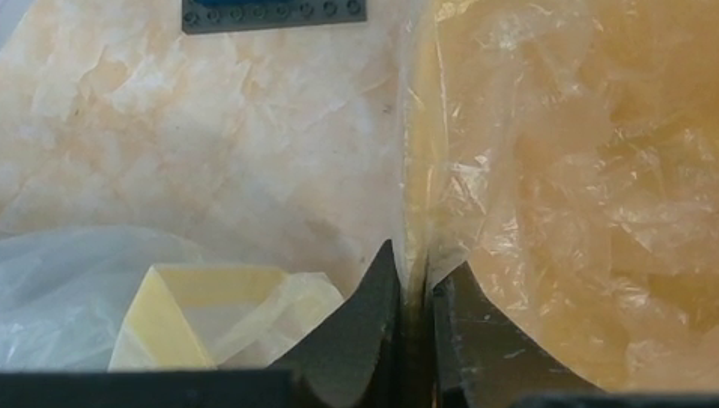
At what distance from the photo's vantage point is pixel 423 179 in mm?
125

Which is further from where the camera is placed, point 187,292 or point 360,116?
point 360,116

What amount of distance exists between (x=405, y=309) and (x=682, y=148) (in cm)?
13.3

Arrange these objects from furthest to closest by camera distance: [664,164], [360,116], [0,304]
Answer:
1. [360,116]
2. [0,304]
3. [664,164]

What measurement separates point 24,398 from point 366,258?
395mm

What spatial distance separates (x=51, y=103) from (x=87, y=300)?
0.241 m

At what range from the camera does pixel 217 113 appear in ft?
1.491

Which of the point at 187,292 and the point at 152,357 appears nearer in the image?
the point at 152,357

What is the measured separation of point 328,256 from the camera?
1.422 ft

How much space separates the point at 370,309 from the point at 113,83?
0.417m

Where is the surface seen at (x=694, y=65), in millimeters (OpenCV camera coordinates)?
(102, -42, 187)

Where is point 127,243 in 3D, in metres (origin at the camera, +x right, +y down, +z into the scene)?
(-0.111, 0.018, 0.325)

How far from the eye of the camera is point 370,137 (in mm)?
434

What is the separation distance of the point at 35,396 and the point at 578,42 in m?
0.164

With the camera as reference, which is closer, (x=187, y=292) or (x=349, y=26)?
(x=187, y=292)

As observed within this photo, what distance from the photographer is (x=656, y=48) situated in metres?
0.182

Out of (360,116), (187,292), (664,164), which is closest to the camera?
(664,164)

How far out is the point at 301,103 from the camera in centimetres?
44.4

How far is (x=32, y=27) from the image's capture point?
1.590 ft

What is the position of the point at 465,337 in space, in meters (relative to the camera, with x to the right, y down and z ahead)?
(0.015, 0.019, 0.092)

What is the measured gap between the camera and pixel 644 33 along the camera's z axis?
0.585 ft

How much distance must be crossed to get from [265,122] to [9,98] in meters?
0.190

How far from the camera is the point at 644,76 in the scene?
0.186 m
